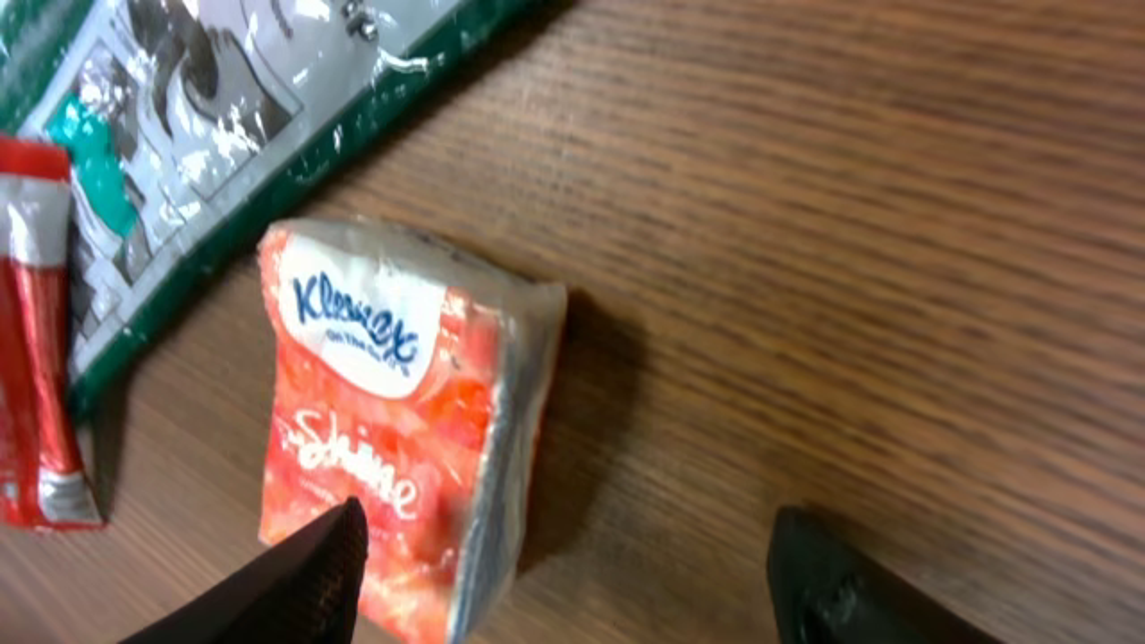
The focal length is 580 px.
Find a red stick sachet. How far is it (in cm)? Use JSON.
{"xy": [33, 340], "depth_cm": 17.2}
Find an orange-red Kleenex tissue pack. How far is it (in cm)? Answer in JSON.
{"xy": [396, 430], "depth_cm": 10.2}
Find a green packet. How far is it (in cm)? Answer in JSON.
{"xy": [217, 108], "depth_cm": 12.4}
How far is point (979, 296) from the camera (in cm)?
8.0
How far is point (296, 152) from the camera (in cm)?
11.8
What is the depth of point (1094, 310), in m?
0.075
